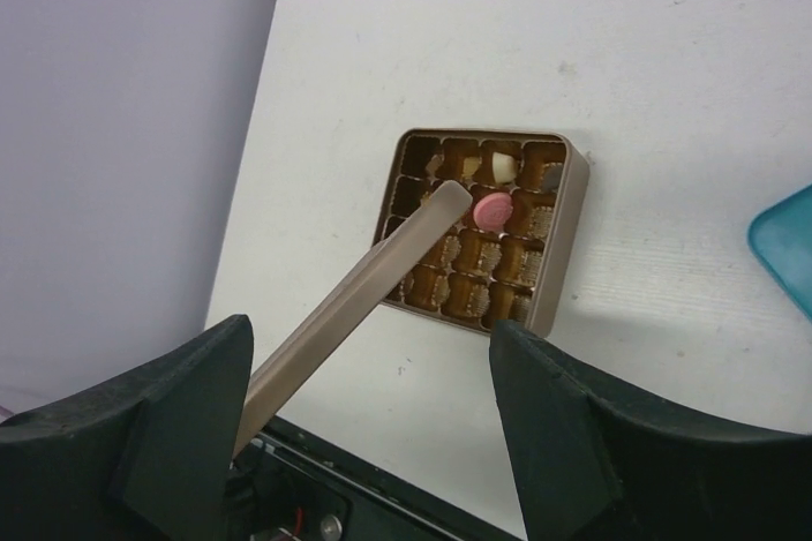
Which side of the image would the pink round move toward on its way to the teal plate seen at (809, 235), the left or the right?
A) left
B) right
B
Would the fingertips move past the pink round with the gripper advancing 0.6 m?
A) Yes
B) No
A
